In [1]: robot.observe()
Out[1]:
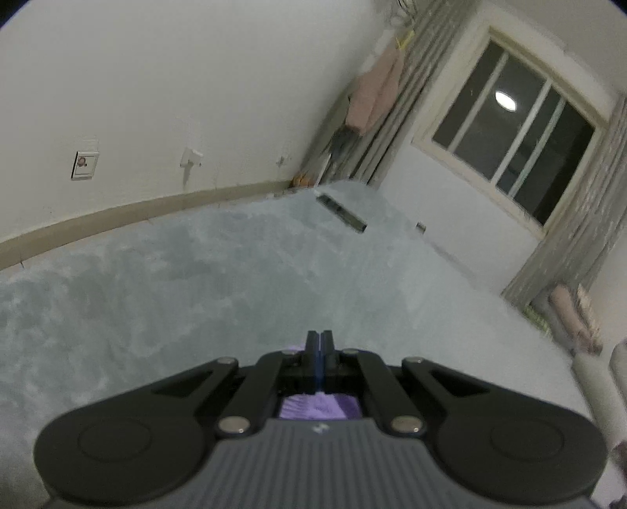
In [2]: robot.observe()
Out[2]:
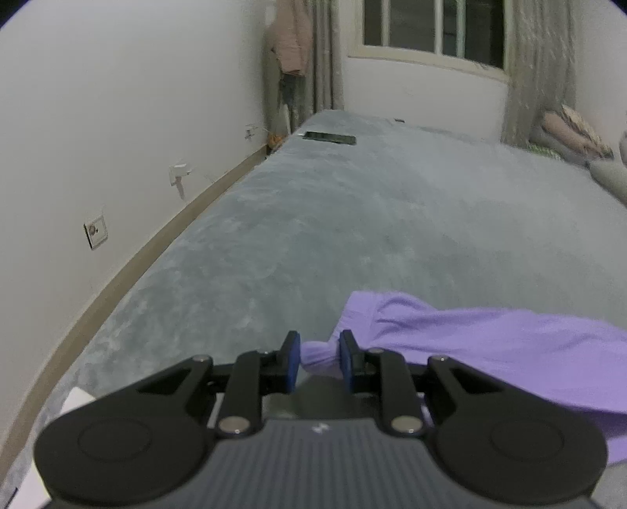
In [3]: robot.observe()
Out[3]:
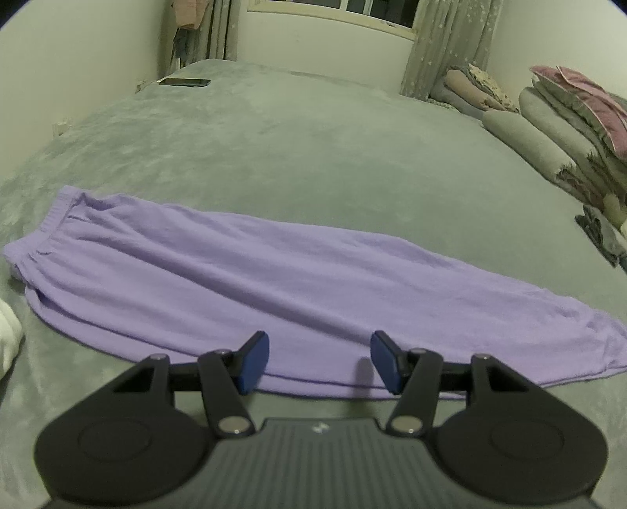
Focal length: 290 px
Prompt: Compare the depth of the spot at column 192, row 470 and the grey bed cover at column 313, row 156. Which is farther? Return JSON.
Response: {"value": "grey bed cover at column 313, row 156"}

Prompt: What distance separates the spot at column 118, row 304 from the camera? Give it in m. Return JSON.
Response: {"value_m": 0.16}

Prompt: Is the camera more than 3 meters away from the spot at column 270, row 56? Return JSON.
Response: {"value": false}

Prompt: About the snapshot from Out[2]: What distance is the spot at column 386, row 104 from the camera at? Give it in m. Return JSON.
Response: {"value_m": 2.06}

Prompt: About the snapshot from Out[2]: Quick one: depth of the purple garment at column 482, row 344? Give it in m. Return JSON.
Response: {"value_m": 0.21}

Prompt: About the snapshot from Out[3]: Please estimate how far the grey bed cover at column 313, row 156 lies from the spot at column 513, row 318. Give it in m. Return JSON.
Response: {"value_m": 0.33}

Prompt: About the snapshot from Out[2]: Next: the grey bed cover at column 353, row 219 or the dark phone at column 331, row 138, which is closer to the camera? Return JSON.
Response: {"value": "grey bed cover"}

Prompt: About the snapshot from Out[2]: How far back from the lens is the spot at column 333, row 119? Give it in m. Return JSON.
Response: {"value_m": 1.12}

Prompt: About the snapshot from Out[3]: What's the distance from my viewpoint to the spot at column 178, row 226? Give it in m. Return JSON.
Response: {"value_m": 0.22}

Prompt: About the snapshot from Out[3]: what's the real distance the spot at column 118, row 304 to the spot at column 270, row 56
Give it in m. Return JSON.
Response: {"value_m": 2.43}

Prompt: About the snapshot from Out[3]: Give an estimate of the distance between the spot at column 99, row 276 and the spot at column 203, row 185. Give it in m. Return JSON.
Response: {"value_m": 0.16}

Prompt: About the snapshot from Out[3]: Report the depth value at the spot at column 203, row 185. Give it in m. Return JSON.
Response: {"value_m": 0.29}

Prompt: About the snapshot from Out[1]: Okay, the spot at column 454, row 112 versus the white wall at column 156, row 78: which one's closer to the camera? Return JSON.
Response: {"value": "white wall at column 156, row 78"}

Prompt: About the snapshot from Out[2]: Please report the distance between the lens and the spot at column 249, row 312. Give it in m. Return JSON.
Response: {"value_m": 0.25}

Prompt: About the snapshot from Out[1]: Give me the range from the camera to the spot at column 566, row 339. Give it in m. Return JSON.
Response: {"value_m": 1.42}

